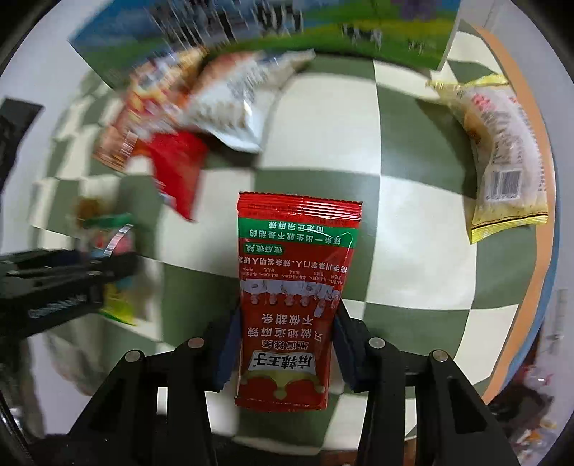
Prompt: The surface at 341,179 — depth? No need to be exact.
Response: approximately 13 cm

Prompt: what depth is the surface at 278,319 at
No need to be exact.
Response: approximately 10 cm

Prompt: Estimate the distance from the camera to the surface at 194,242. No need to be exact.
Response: approximately 15 cm

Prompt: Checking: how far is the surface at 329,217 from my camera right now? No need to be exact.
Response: approximately 8 cm

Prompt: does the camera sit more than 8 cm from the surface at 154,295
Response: yep

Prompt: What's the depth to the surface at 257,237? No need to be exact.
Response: approximately 9 cm

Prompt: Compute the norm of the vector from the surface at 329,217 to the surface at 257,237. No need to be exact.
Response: approximately 3 cm

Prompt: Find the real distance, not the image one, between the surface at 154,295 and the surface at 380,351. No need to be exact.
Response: approximately 17 cm

